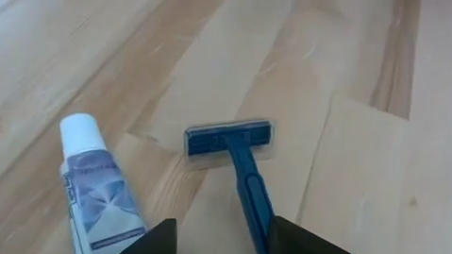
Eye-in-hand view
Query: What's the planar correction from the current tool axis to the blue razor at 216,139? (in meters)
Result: 0.002 to the left and 0.022 up
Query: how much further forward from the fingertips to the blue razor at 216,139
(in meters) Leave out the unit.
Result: 0.039
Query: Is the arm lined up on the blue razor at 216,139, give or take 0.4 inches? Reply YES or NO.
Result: NO.
